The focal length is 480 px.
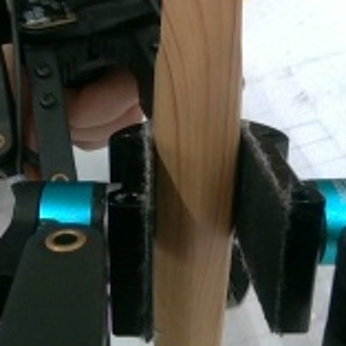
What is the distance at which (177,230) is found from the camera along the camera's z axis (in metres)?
0.093

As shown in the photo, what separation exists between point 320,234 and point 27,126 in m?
0.104

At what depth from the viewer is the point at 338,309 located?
0.246 ft

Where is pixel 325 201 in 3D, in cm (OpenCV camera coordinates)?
(2.3, 0.4, 7.5)

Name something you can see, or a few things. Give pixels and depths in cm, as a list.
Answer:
- handle (197, 102): 8.2 cm

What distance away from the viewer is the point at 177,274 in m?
0.097

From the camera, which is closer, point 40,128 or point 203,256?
point 203,256

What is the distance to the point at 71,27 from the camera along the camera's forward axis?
0.152 metres

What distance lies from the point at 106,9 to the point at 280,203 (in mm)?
108

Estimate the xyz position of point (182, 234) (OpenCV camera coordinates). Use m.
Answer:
(0.002, 0.012, 0.093)

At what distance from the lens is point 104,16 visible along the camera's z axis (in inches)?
6.13

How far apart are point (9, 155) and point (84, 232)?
0.084 m

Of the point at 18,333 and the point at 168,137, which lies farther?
the point at 168,137

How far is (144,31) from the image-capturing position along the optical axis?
0.162m

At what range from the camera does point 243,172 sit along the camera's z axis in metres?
0.093

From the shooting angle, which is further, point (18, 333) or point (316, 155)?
point (316, 155)

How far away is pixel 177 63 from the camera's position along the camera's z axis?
0.264ft
